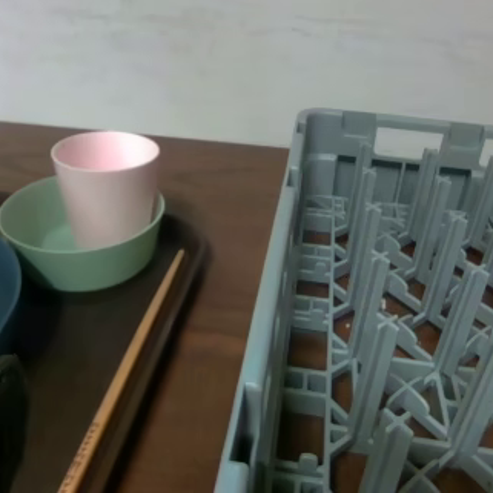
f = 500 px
Q: To get the black tray at pixel (74, 326) onto the small pink cup, is the required image direction down or up?
A: Up
Q: Is the small pink cup narrow enough for the robot's fingers, which open to 3.4 inches?
A: Yes
Q: On the screen, to get to the small pink cup, which vertical direction does the mint-green bowl at pixel (71, 269) need to take?
A: Up
